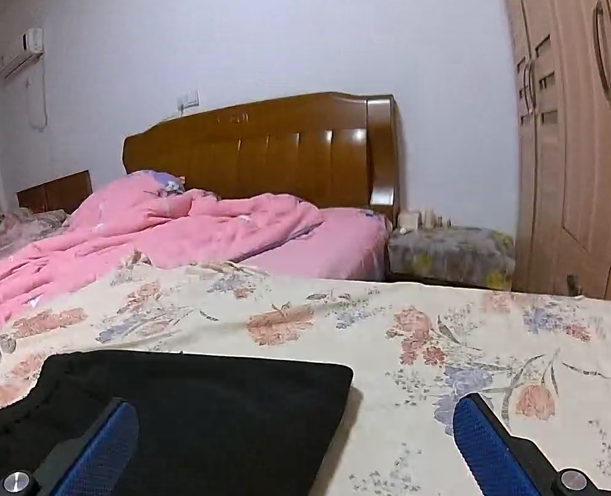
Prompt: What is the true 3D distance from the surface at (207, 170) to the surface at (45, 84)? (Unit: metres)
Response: ~2.23 m

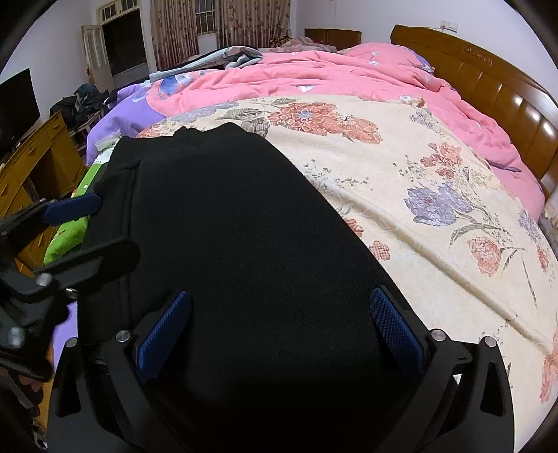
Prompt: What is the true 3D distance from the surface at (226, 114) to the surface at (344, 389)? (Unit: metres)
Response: ~0.29 m

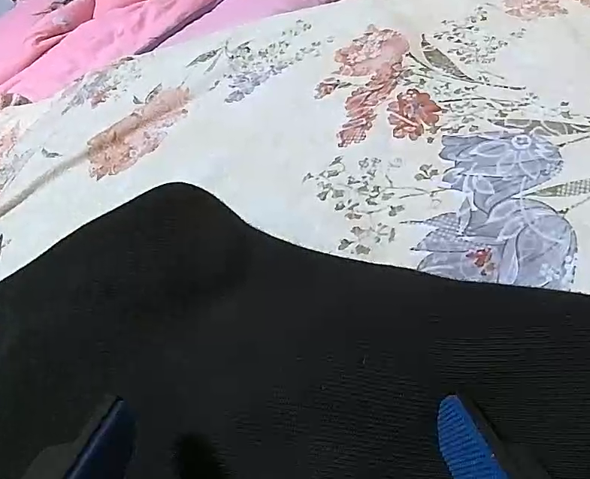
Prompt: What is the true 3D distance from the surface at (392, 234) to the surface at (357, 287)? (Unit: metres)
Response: ~0.04 m

